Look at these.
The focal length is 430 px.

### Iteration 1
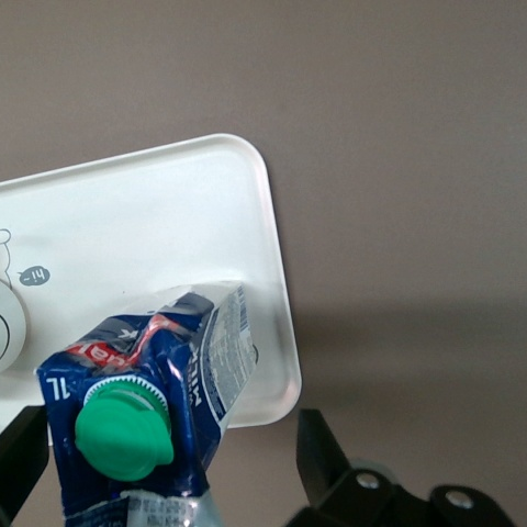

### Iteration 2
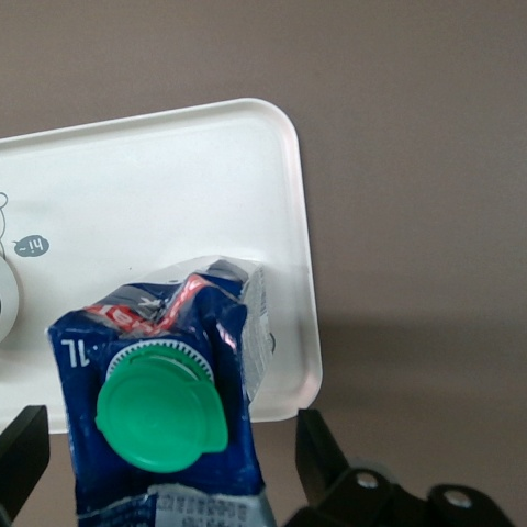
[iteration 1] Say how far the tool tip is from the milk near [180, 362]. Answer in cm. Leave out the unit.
3.0

